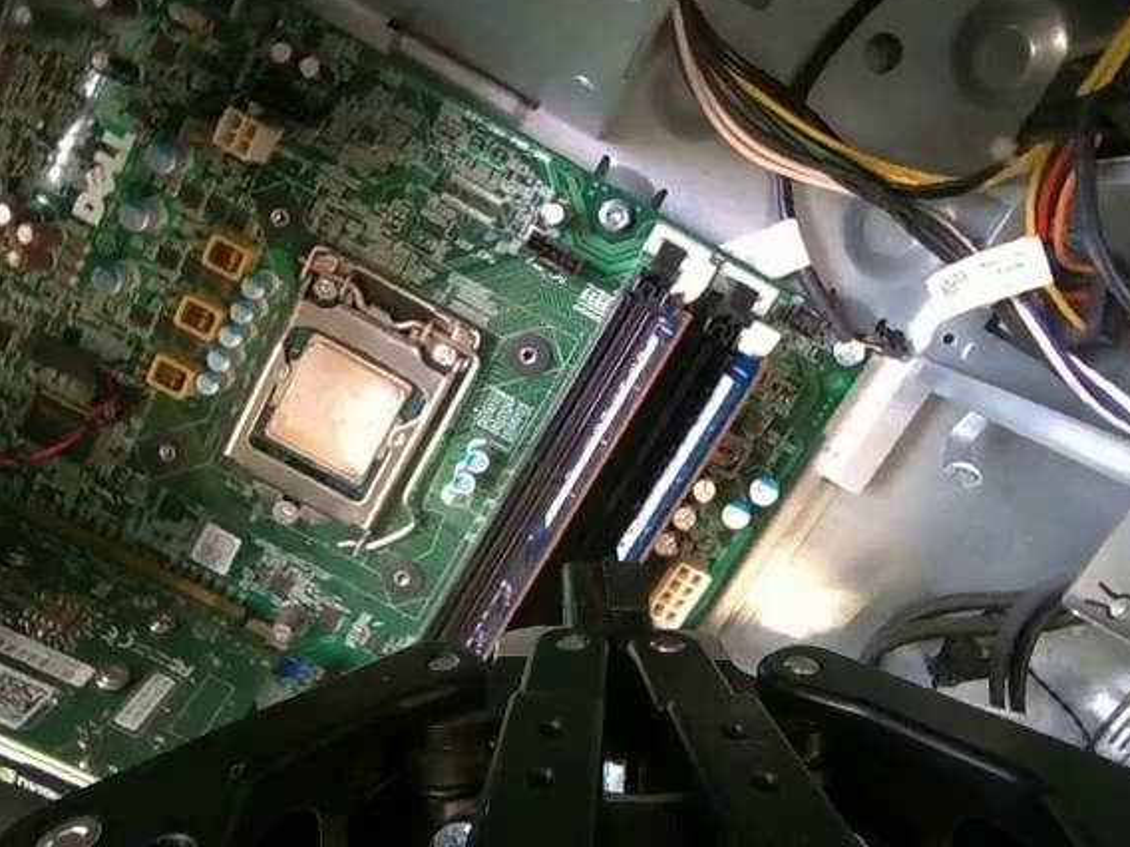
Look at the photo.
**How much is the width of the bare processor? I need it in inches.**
1.3 inches

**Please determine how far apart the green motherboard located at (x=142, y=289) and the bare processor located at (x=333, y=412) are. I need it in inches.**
2.4 inches

